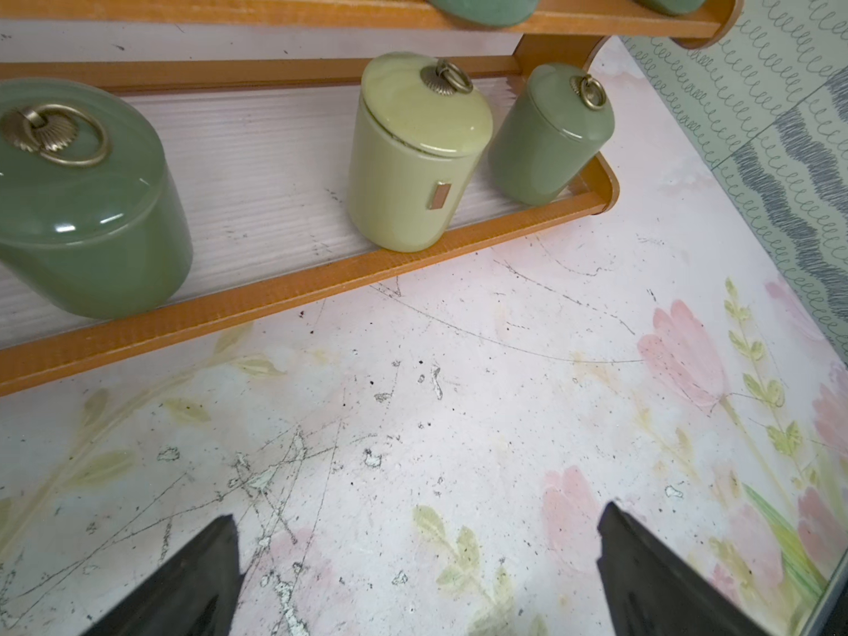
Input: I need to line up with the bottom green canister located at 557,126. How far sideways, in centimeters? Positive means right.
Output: 9.7
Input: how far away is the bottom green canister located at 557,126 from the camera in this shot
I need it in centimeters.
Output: 26.7
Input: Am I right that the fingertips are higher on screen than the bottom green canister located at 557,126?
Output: no
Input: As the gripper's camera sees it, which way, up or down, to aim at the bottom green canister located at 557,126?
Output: up
